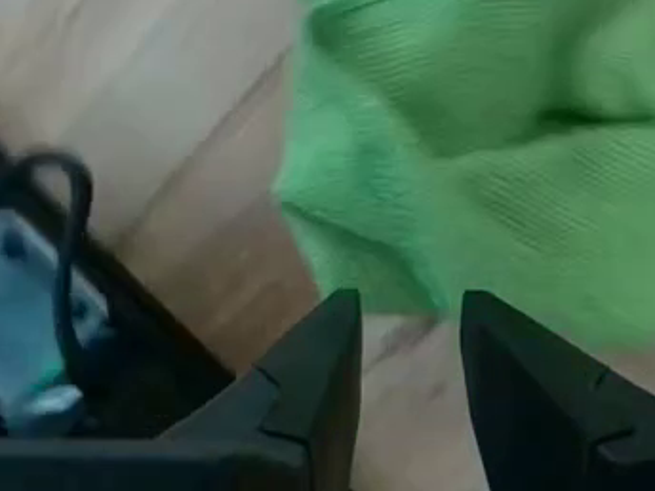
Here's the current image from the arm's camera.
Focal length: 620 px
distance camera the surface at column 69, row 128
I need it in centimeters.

Around 23.2 cm.

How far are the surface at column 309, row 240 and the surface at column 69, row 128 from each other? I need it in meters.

Just about 0.118 m.

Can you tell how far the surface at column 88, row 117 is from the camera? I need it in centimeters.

22.9 cm, roughly.

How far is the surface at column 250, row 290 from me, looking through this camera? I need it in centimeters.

The surface at column 250, row 290 sits about 23.9 cm away.

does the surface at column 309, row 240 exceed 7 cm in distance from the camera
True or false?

True

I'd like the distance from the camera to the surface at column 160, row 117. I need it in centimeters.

It's 22.5 cm away.

